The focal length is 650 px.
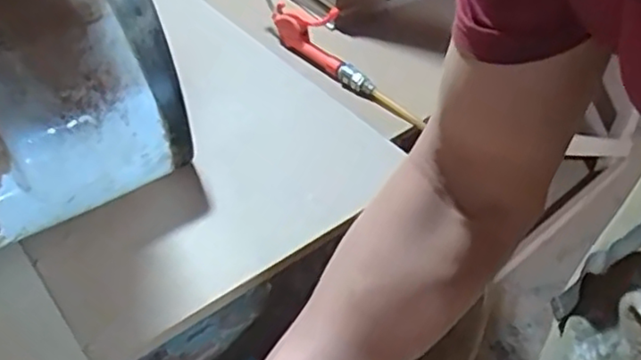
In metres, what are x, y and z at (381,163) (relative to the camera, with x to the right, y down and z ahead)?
(0.054, -0.015, 0.577)

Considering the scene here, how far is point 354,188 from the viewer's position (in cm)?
55.9

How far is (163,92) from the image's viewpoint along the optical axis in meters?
0.47

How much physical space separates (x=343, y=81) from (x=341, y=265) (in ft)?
1.43

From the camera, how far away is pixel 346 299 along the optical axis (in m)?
0.42

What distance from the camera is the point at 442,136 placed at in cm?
40.3

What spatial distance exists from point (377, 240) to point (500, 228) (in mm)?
79

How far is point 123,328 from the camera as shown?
1.411 ft

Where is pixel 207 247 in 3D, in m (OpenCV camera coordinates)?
(-0.085, 0.051, 0.486)

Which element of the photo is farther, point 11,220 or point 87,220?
point 87,220

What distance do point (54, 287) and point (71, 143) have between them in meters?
0.10

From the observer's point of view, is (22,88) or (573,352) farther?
(573,352)

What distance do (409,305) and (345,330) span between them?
0.04 metres

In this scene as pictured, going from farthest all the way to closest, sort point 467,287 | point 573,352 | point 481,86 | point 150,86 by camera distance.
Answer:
point 573,352 → point 150,86 → point 467,287 → point 481,86

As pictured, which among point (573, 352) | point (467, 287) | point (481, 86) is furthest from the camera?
point (573, 352)

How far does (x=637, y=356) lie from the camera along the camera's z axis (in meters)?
0.59

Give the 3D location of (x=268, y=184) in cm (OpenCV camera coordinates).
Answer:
(-4.3, 0.4, 53.5)

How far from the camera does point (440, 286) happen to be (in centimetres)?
41.9

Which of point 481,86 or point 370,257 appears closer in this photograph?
point 481,86

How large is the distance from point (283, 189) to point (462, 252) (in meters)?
0.17

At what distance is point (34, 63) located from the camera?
0.43m

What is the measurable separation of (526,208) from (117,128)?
0.28 metres

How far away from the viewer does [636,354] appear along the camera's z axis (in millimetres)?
593
